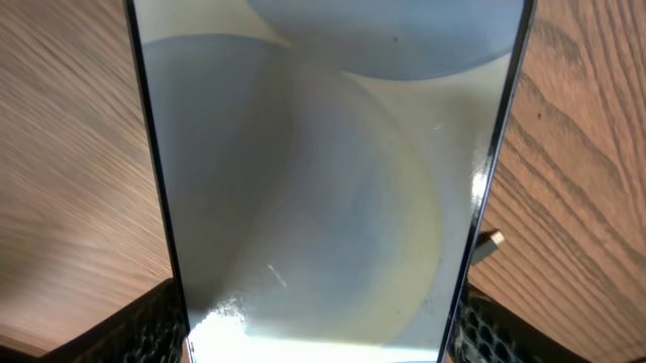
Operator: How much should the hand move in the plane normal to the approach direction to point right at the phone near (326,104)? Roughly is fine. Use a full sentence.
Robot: The end effector points straight at the phone after shifting 1 mm to the right and 58 mm up.
